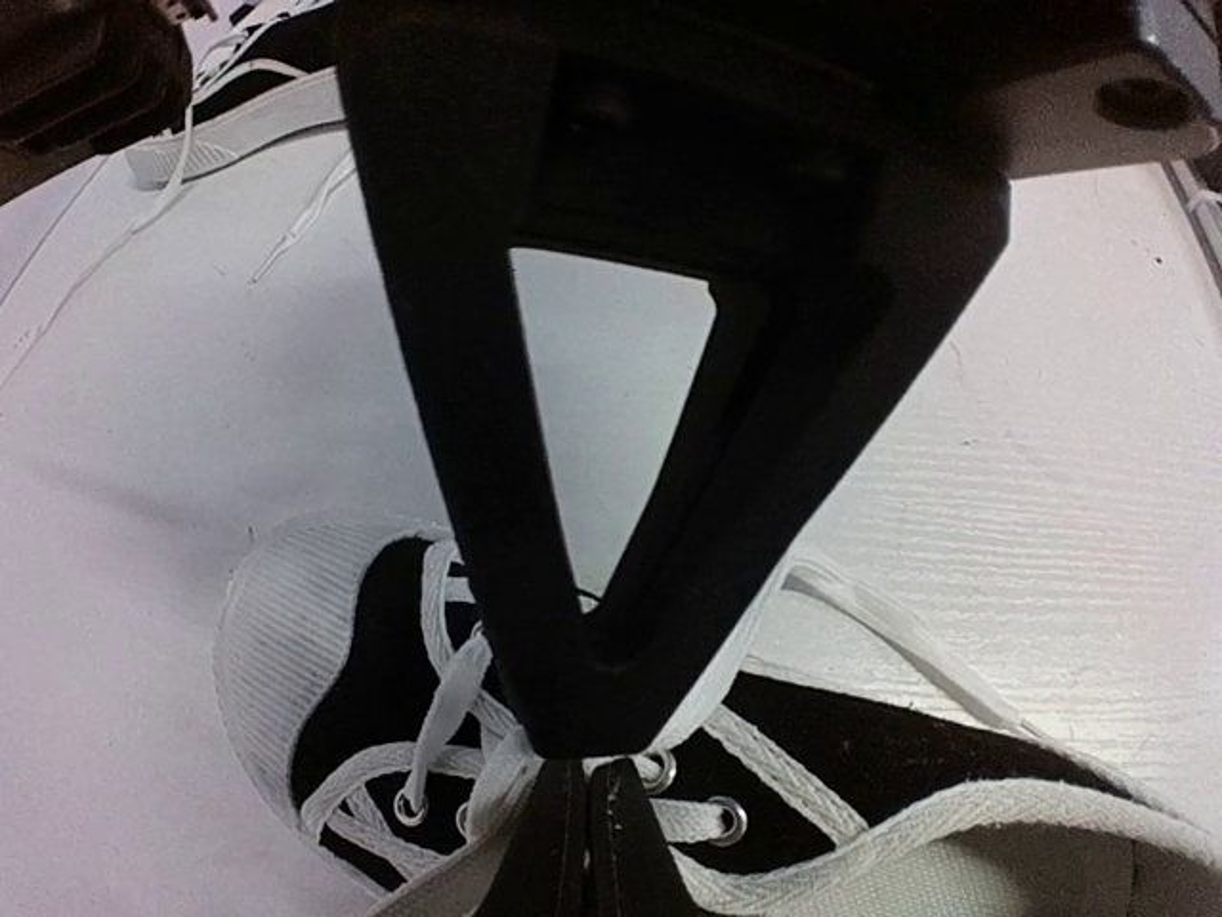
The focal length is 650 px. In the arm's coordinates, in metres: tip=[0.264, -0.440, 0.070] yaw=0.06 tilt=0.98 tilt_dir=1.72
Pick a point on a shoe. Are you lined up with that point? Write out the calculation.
Shoe: at (936, 755)
Going straight down, the gripper lands at: (597, 776)
Gap right in the picture ≈ 0.054 m
Gap up in the picture ≈ -0.001 m
Picture right, in the arm's axes = (cos(yaw), sin(yaw)) = (cos(0.06), sin(0.06)) = (0.998, 0.060)
Picture up, in the arm's axes = (-sin(yaw), cos(yaw)) = (-0.060, 0.998)
Move = gap right × picture right + gap up × picture up = 0.054 × (0.998, 0.060) + (-0.001) × (-0.060, 0.998) = (0.054, 0.002) m
Target = tip + move = (0.264, -0.440) + (0.054, 0.002) = (0.318, -0.438) m
Length of the move = √(0.054² + 0.002²) = 0.054 m
Lined up (within 0.02 m)? 0.054 ≥ 0.02, so no
